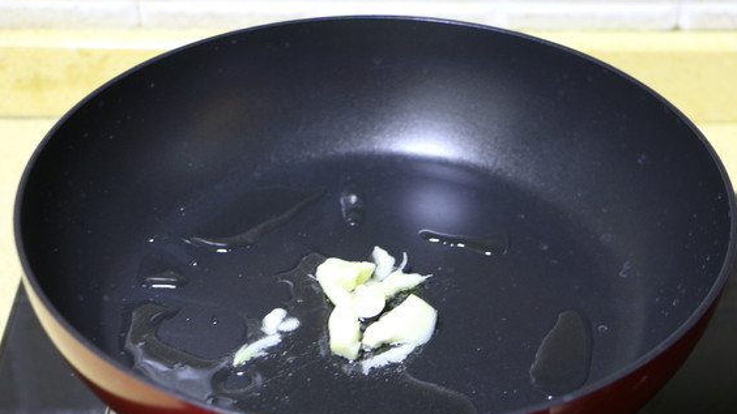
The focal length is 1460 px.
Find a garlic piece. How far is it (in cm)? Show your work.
Position in the image: (403, 324)
Edges: (362, 340), (437, 312)
Size in the image = sqrt((437 - 362)**2 + (340 - 312)**2) = 80 px
Actual size ~ 3.3 cm
Depth = focal length * actual size / size in the image = 1460 * 3.3 / 80 = 60.2 cm
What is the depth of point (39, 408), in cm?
63.2
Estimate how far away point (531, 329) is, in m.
0.610
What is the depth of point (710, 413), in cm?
63.4
